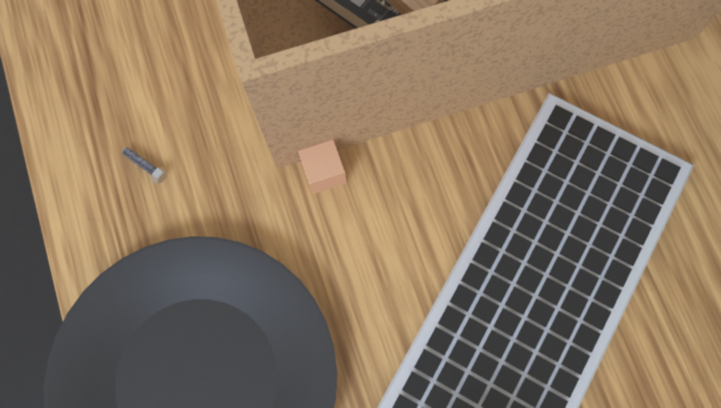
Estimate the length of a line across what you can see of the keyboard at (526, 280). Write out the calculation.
Real size: about 12.9 cm
Edge pixels: (464, 247), (615, 329)
Apparent size = sqrt((615 - 464)^2 + (329 - 247)^2) = 172 px
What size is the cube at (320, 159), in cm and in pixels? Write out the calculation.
Real size: about 3.7 cm
Edge pixels: (315, 144), (330, 188)
Apparent size = sqrt((330 - 315)^2 + (188 - 144)^2) = 46 px
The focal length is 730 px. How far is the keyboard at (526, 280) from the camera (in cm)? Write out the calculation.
Distance = focal length * real size / apparent size = 730 * 12.9 / 172 = 54.8 cm
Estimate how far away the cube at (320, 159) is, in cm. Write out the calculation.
Distance = focal length * real size / apparent size = 730 * 3.7 / 46 = 58.7 cm
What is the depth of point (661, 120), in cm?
61.3
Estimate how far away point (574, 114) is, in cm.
60.1
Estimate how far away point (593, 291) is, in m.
0.562
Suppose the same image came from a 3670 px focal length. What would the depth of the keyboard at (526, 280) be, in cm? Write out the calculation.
Distance = focal length * real size / apparent size = 3670 * 12.9 / 172 = 275.2 cm
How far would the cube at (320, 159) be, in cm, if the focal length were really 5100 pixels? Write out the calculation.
Distance = focal length * real size / apparent size = 5100 * 3.7 / 46 = 410.2 cm
